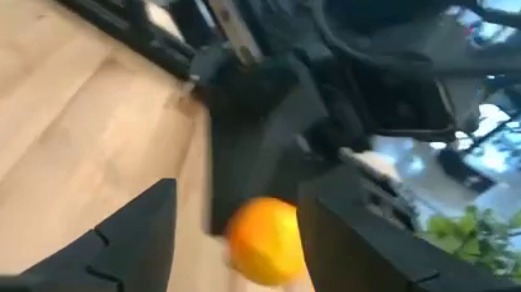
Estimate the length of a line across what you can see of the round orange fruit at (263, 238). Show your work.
Actual size ≈ 3.1 cm
Edge pixels: (257, 199), (271, 284)
Apparent size = √((271 − 257)² + (284 − 199)²) = 86 px
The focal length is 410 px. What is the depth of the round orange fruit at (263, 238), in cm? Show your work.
Distance from the camera = focal length × actual size / apparent size = 410 × 3.1 / 86 = 14.8 cm
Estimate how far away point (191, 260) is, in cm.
37.0
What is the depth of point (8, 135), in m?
0.35
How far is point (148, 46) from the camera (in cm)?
56.8
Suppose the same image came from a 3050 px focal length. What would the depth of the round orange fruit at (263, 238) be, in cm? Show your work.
Distance from the camera = focal length × actual size / apparent size = 3050 × 3.1 / 86 = 109.9 cm
